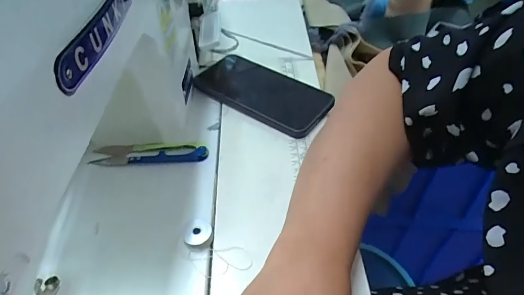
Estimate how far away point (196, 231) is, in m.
0.297
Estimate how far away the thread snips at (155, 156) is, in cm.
37.1
